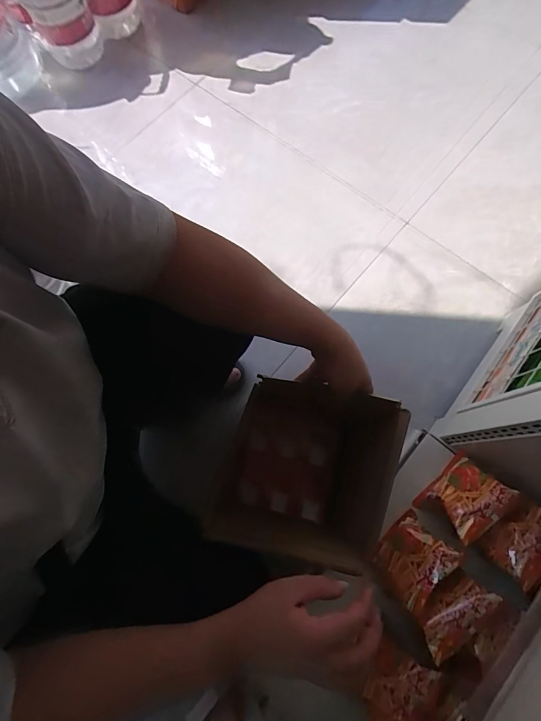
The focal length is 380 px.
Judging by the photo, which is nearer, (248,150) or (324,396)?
(324,396)

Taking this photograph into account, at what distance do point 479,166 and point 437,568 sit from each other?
108.0 cm

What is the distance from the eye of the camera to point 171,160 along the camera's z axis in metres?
1.19

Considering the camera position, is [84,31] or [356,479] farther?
[84,31]

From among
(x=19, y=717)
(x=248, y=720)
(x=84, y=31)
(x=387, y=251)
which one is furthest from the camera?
(x=84, y=31)

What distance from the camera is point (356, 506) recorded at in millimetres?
731

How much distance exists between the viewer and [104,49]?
125.8 centimetres

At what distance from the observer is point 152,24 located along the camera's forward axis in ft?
4.31

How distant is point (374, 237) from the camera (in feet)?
3.38

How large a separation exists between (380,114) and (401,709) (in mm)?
1442

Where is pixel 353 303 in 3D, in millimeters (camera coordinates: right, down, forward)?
(221, -152, 1002)

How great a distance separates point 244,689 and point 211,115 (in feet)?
4.80

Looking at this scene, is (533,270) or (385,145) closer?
(533,270)

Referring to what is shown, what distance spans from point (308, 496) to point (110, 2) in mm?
1522

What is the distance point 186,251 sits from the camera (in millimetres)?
428

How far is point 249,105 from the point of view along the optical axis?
3.842ft

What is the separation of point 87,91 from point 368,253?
1068 millimetres

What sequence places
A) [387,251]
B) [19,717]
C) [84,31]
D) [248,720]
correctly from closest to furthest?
[19,717] → [248,720] → [387,251] → [84,31]

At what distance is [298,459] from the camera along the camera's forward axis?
2.585ft

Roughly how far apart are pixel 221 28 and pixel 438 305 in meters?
1.15

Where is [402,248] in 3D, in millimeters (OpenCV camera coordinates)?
(361, -307, 1027)

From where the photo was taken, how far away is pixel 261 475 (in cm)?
79.8

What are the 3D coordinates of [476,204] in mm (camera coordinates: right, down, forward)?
(579, -441, 1058)
